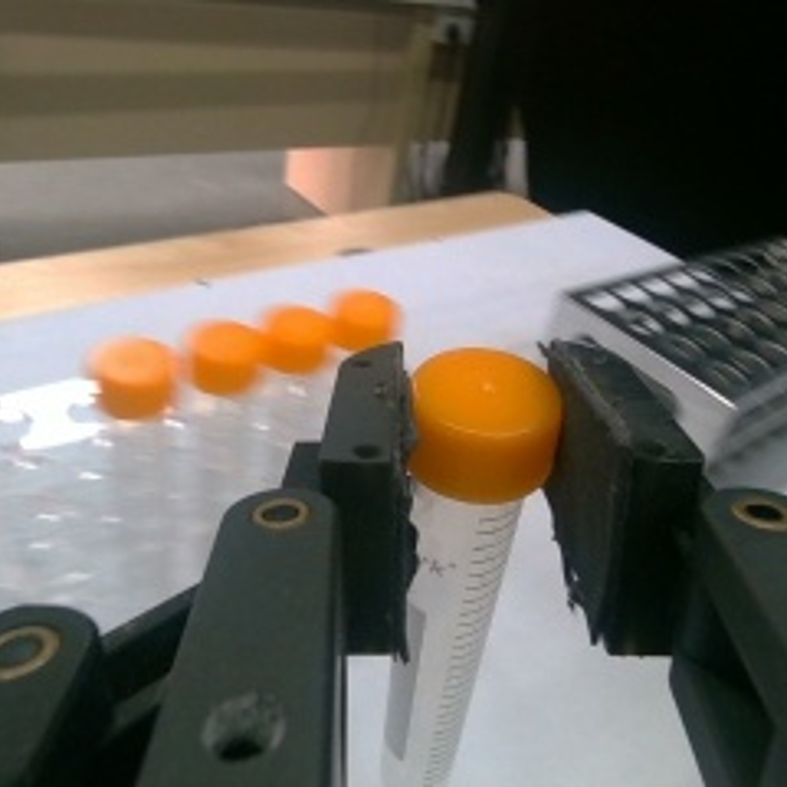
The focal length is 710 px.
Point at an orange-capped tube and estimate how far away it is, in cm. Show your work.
Location: (362, 309)
Edge pixels: (336, 319), (398, 319)
Span in pixels = 398 − 336 = 62 px
True span ≈ 1.9 cm
Distance = focal length × true span / span in pixels = 710 × 1.9 / 62 = 21.8 cm
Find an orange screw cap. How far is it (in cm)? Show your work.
Location: (227, 342)
Edge pixels: (226, 322), (226, 395)
Span in pixels = 395 − 322 = 73 px
True span ≈ 2.0 cm
Distance = focal length × true span / span in pixels = 710 × 2.0 / 73 = 19.5 cm
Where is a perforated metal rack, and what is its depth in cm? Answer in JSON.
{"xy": [759, 329], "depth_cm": 36.0}
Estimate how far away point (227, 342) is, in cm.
18.6
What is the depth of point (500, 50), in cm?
145.3
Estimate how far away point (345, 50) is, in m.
1.626
